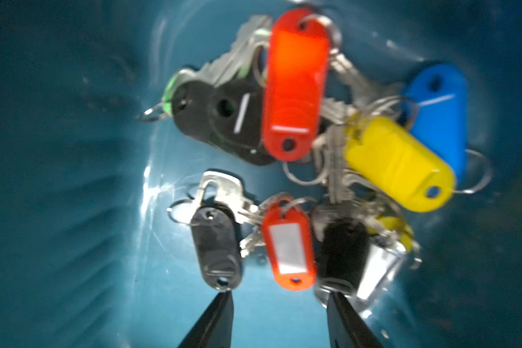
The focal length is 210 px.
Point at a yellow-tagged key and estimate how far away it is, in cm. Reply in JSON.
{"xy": [390, 158], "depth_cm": 8.0}
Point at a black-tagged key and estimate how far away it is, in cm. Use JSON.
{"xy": [214, 232], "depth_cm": 9.7}
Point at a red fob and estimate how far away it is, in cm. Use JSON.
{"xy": [300, 41], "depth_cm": 6.5}
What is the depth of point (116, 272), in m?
0.103
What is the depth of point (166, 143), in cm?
9.1
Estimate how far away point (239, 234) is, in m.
0.103
